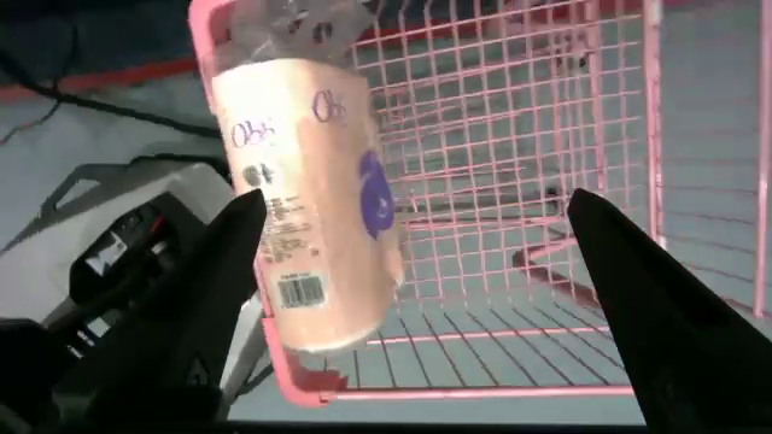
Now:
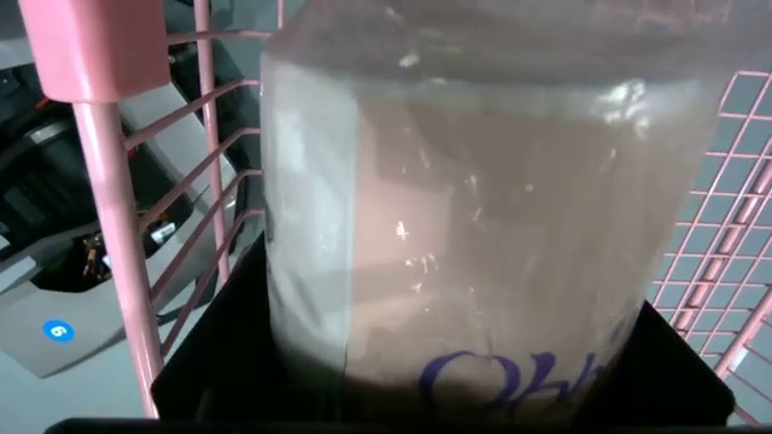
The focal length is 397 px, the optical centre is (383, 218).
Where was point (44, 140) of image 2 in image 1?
[158, 251]
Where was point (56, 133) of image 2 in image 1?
[162, 245]
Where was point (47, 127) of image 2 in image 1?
[157, 243]
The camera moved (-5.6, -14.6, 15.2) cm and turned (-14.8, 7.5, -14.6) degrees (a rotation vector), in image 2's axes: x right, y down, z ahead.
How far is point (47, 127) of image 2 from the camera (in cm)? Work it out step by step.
Match in image 1: (157, 243)
Lens distortion: small
Corrected for the turn = (157, 243) rotated by (14.8, -7.5, 14.6) degrees = (87, 64)
Shift in y = 64 - 127 = -63 px
Pixels from centre = 64 - 218 = -154 px
Depth = (focal length · move down - pixels from centre · move ahead) / shift = (397 · (-14.6) - (-154) · 15.2) / (-63) = (-5796.2 - (-2340.8)) / (-63) = -3455.4 / (-63) = 54.8 cm
